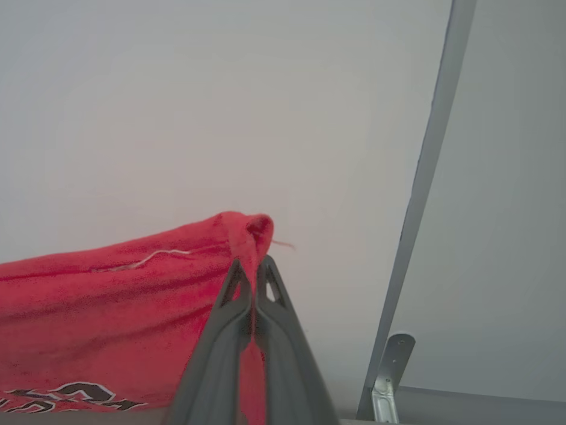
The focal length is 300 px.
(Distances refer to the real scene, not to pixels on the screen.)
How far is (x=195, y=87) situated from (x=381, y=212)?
0.213 metres

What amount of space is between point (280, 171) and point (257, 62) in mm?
99

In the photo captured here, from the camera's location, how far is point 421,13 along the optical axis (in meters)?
0.304

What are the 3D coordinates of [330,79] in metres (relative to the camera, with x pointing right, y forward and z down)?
(0.042, 0.280, -0.119)

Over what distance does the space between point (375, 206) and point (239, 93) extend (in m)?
0.169

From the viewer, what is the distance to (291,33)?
273 mm

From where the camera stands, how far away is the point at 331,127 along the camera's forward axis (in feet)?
0.928

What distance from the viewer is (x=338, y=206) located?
0.994ft

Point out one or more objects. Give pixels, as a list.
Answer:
- grey metal post (424, 175)
- small metal bracket (389, 368)
- plain pale wall (106, 104)
- garment (46, 309)

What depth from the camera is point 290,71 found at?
27.3 cm

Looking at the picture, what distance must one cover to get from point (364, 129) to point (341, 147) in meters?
0.028

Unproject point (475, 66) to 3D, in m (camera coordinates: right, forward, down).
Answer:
(0.192, 0.323, -0.146)

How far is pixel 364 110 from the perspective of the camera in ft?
0.953

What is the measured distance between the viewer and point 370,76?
0.288m

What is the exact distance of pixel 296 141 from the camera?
0.279 m
